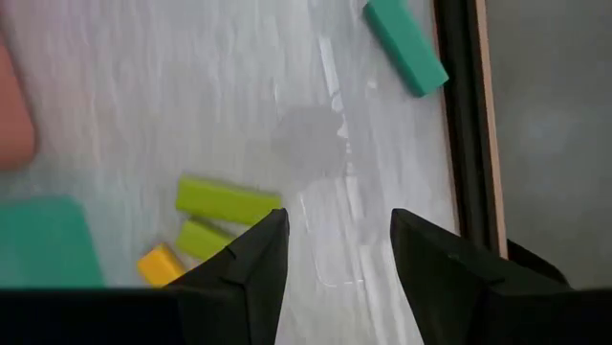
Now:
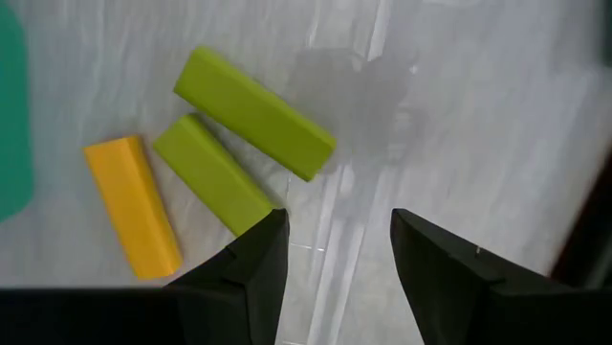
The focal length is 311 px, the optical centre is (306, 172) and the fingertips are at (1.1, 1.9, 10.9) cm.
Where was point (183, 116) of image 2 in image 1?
[186, 221]
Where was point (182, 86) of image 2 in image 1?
[179, 204]
